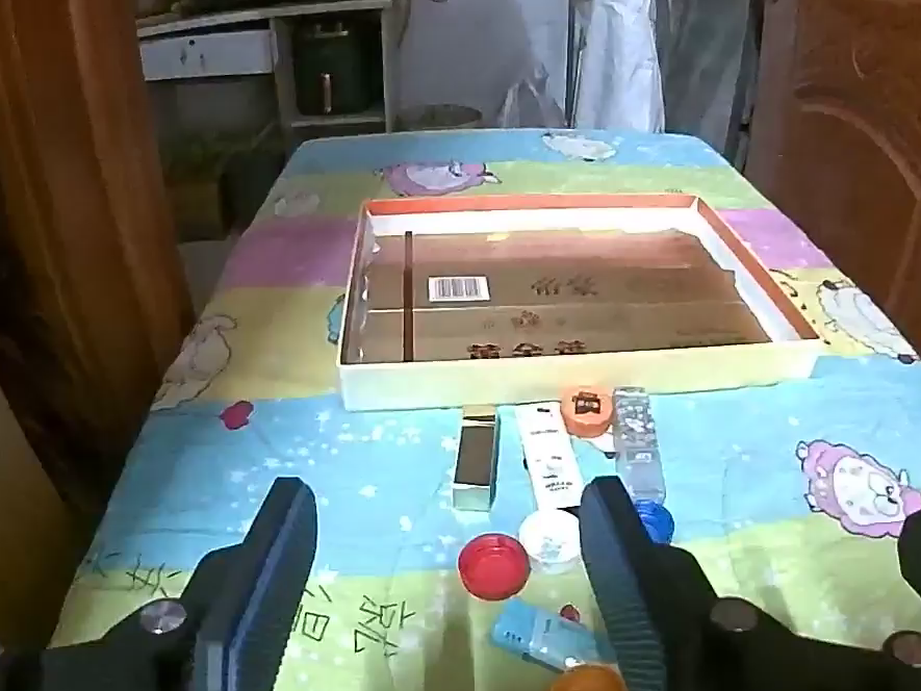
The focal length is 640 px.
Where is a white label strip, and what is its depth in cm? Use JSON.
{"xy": [547, 451], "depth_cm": 32.3}
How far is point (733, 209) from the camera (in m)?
0.604
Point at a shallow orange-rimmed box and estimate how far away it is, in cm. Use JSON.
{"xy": [471, 296], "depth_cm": 44.7}
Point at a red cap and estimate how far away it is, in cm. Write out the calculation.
Position in the image: (489, 563)
Edge pixels: (458, 567), (529, 567)
Size in the image = 529 - 458 = 71 px
True size ≈ 3.1 cm
Distance = focal length * true size / size in the image = 640 * 3.1 / 71 = 27.9 cm
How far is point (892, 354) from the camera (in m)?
0.393
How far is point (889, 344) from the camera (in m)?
0.403
